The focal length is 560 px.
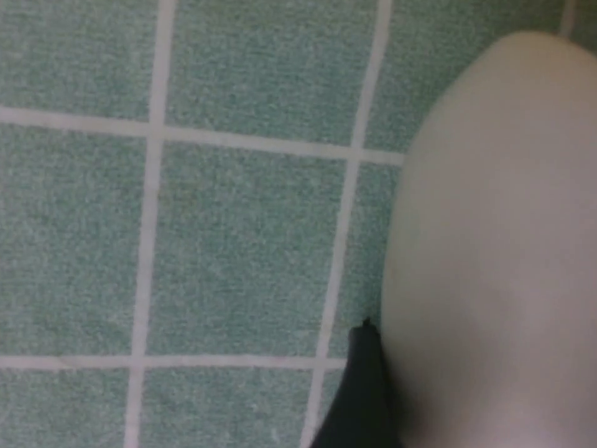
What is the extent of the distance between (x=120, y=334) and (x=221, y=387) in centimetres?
2.5

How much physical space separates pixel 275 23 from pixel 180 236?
0.045 metres

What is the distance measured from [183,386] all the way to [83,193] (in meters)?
0.045

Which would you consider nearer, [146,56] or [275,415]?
[146,56]

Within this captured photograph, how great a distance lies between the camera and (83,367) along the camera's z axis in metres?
0.113

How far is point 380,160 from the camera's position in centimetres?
12.0

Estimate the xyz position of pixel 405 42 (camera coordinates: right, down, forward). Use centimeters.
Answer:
(2.2, -3.7, 11.6)

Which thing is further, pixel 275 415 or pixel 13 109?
pixel 275 415

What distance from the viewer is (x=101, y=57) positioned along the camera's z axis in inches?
4.01

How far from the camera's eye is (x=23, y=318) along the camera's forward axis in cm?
10.8

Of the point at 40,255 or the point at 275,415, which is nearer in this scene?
the point at 40,255

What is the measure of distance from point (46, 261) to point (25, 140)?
0.074 ft

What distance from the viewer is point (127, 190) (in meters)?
0.108

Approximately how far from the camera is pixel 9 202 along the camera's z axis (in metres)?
0.103

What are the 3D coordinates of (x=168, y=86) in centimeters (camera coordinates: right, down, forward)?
(-2.4, -2.6, 10.6)

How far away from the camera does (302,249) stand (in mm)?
120

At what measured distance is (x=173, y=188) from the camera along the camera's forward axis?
0.361 ft

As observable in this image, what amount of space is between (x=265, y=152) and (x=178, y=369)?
1.93 inches

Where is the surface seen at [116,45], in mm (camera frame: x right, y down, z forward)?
(-33, -32, 102)

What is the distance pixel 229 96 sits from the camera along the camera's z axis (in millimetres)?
109
